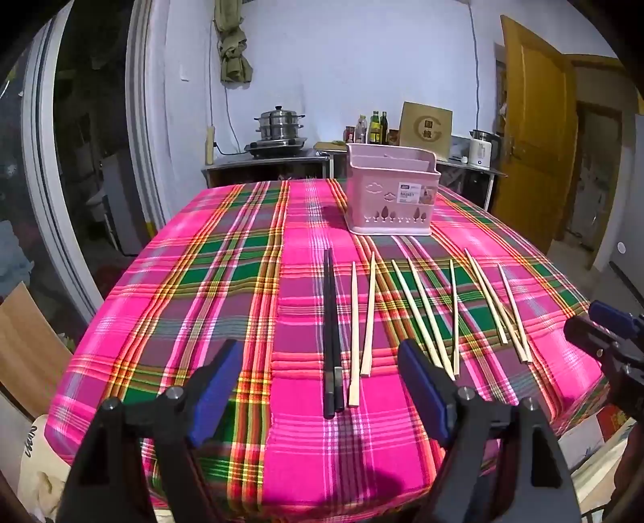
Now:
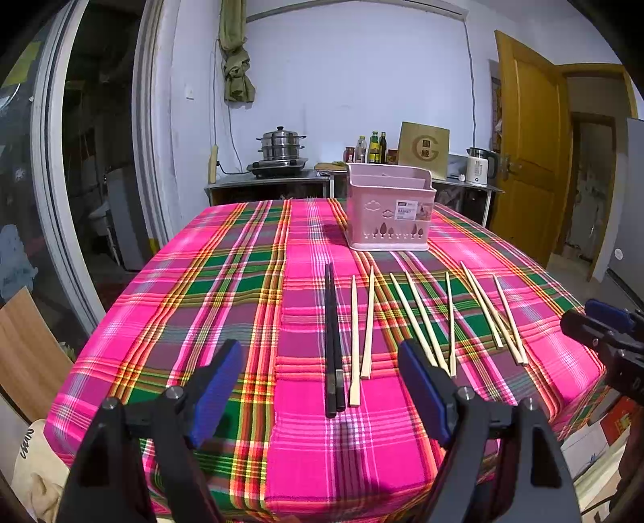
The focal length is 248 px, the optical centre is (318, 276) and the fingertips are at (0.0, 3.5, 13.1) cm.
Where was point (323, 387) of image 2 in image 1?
[322, 385]
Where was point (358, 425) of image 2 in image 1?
[357, 427]
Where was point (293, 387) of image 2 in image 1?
[290, 386]
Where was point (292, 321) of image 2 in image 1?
[288, 312]
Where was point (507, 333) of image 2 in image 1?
[511, 328]
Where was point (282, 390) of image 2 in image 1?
[279, 388]
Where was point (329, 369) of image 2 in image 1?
[328, 366]
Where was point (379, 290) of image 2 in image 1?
[381, 279]
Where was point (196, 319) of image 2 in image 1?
[190, 311]
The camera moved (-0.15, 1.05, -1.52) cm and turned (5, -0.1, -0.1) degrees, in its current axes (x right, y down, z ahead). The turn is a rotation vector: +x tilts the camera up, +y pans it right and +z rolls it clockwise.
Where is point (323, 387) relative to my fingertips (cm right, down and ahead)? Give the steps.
In image 1: (322, 385)
Lens distortion: small
Corrected for the turn = (322, 385) rotated by (-5, 0.1, 0.1) degrees = (322, 412)
Shift in y = 412 - 387 = 25 px
Pixels from centre = 412 - 276 = 136 px
Depth = (focal length · move down - pixels from centre · move ahead) / shift = (248 · 1.05 - 136 · (-1.52)) / 25 = (260.4 - (-206.72)) / 25 = 467.12 / 25 = 18.7 cm
Right of the camera ≈ 0.4 cm
Down from the camera ≈ 9.0 cm
Offset = (right, down, depth) - fingertips = (0.4, 9.0, 18.7) - (0.0, 3.5, 13.1) = (0.4, 5.5, 5.6) cm
Is that point where the fingertips would close? no
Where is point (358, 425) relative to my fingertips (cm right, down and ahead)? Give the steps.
In image 1: (357, 427)
Lens distortion: noticeable, but triangulation still works here
Corrected for the turn = (357, 427) rotated by (-5, 0.1, 0.1) degrees = (360, 459)
Shift in y = 459 - 425 = 34 px
Pixels from centre = 459 - 276 = 183 px
Depth = (focal length · move down - pixels from centre · move ahead) / shift = (248 · 1.05 - 183 · (-1.52)) / 34 = (260.4 - (-278.16)) / 34 = 538.56 / 34 = 15.8 cm
Right of the camera ≈ 2.9 cm
Down from the camera ≈ 11.1 cm
Offset = (right, down, depth) - fingertips = (2.9, 11.1, 15.8) - (0.0, 3.5, 13.1) = (2.9, 7.6, 2.7) cm
Is that point where the fingertips would close? no
